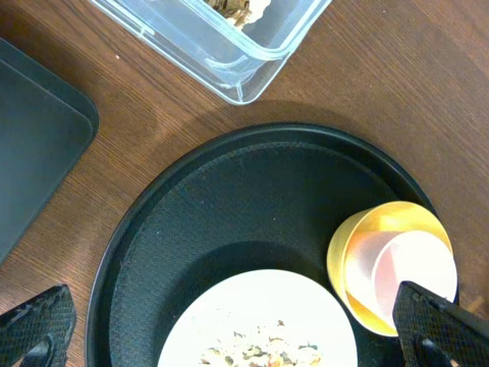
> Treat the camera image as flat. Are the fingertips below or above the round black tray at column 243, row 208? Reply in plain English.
In the camera image, the fingertips are below the round black tray at column 243, row 208.
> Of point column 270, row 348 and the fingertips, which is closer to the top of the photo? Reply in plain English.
The fingertips are closer to the top edge than point column 270, row 348.
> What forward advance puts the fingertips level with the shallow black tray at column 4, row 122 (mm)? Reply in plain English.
The remaining forward travel before the fingers are even with the shallow black tray at column 4, row 122 is 184 mm.
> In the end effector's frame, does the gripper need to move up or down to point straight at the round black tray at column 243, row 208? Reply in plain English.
For pointing at the round black tray at column 243, row 208, the required vertical shift in the end effector's frame is down.
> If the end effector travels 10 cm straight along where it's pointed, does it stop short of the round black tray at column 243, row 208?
yes
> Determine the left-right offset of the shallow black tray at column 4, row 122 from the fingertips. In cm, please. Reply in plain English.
The lateral move that lines the hand up with the shallow black tray at column 4, row 122 is 18.4 cm left.
